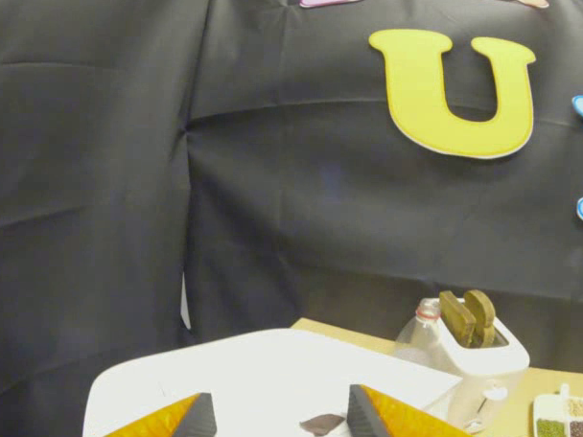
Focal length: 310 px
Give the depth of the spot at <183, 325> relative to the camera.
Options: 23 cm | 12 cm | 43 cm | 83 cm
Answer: 83 cm
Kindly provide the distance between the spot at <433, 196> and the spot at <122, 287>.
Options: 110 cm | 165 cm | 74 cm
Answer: 74 cm
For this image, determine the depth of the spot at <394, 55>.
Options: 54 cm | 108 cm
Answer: 54 cm
